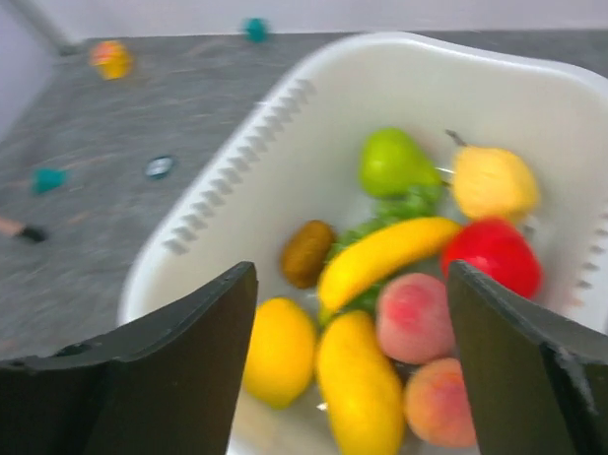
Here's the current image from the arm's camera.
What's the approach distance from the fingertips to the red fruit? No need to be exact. 0.10 metres
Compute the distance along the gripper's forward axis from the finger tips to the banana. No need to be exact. 0.12 metres
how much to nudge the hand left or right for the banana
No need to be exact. 0.03 metres to the right
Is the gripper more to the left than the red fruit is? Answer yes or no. yes
